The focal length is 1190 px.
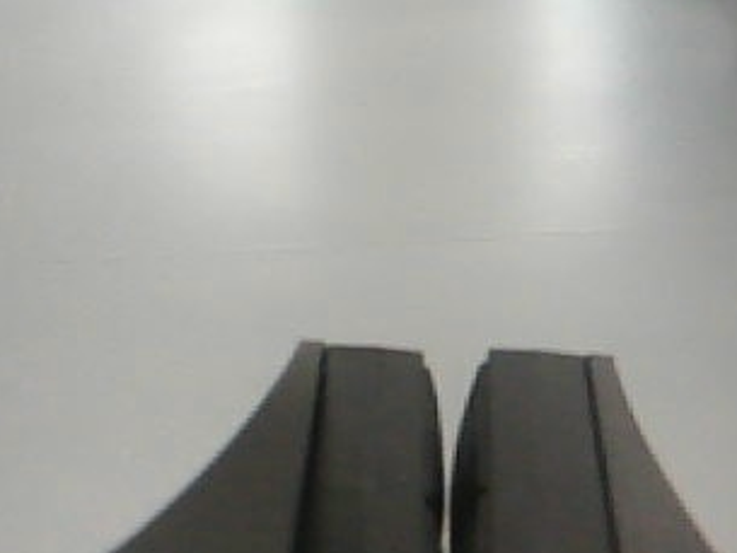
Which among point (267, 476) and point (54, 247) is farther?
point (54, 247)

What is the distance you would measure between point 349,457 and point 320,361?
17 mm

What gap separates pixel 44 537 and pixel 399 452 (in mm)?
1279

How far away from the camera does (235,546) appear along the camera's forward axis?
96 mm

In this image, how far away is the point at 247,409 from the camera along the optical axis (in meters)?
1.477

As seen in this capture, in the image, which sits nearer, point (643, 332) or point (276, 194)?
point (643, 332)

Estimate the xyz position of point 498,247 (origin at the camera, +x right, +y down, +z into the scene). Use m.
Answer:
(0.196, -0.043, 1.776)

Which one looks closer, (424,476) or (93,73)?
(424,476)

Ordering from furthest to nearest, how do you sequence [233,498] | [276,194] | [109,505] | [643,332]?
1. [276,194]
2. [643,332]
3. [109,505]
4. [233,498]

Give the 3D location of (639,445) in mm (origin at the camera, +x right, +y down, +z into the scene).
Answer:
(27, 17, 118)

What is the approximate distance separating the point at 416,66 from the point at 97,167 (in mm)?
682

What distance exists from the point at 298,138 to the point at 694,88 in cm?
77.7

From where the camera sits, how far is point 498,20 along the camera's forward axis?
2.526 metres

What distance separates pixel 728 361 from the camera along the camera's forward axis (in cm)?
155.6

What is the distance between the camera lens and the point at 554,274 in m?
1.720

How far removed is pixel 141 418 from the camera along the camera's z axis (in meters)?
1.470

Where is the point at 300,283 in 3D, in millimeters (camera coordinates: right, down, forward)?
(-95, 10, 1705)

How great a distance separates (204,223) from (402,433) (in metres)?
1.743

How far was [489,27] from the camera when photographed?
8.157 ft

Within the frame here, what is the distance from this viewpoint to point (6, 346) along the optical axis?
1589 mm

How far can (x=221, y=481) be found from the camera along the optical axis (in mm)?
105

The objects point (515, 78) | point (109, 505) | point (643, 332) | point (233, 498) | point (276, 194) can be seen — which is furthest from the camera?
point (515, 78)

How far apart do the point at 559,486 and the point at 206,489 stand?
0.099 feet
